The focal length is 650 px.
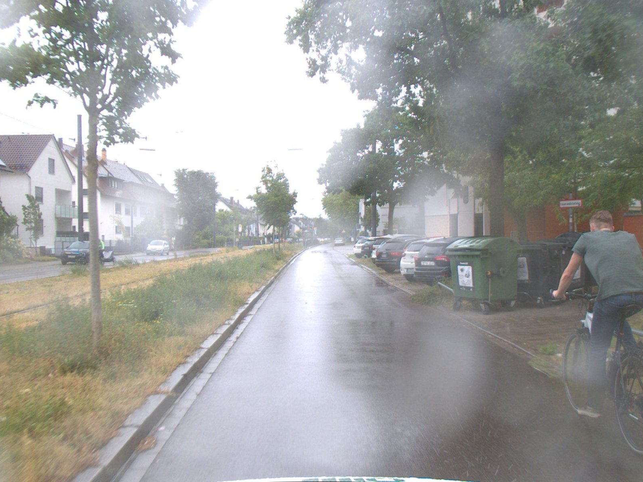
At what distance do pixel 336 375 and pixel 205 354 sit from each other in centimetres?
185

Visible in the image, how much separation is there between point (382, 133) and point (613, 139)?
1917cm

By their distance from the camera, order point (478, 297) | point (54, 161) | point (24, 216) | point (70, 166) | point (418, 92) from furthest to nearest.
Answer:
point (70, 166) → point (54, 161) → point (24, 216) → point (418, 92) → point (478, 297)

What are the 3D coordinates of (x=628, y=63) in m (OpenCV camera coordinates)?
(3.47, -1.91, 7.33)

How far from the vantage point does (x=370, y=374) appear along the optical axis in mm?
7246

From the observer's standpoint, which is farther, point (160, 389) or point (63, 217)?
point (63, 217)

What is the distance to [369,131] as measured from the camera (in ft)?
130

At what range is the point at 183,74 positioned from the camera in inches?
312

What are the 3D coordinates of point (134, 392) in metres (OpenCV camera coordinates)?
(-1.72, 1.32, 5.94)

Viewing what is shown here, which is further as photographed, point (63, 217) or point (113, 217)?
point (113, 217)

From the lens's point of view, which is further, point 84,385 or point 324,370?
point 324,370

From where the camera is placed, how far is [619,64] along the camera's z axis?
851 centimetres

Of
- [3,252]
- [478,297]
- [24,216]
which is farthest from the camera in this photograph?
[24,216]

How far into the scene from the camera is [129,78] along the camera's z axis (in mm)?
7073

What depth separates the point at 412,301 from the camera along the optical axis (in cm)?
1611

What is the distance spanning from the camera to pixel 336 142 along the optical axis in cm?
4383

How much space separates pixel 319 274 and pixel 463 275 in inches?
577

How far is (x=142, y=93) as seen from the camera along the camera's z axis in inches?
312

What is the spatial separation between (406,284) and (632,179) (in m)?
8.06

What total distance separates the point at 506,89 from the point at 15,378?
1099cm

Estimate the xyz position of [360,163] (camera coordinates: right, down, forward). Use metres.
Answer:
(2.38, -4.48, 39.12)

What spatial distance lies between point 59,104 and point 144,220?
73771 millimetres

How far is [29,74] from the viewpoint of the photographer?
6.19 meters
